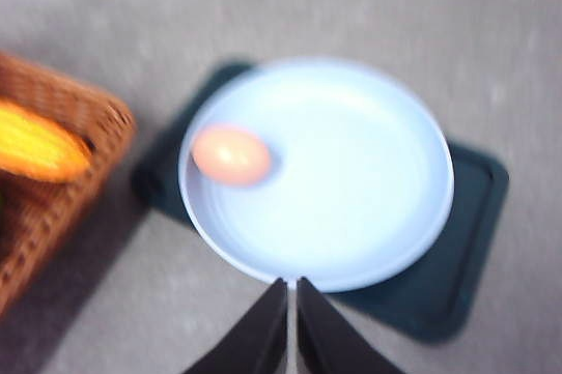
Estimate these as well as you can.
> If the arm must stay on the far side of the pinkish-tan egg at (229, 154) from the yellow corn cob, which side of the pinkish-tan egg at (229, 154) should it be on, left or right?
right
> If I nudge the pinkish-tan egg at (229, 154) away from the yellow corn cob, which way does it travel in the photo, left or right?
right
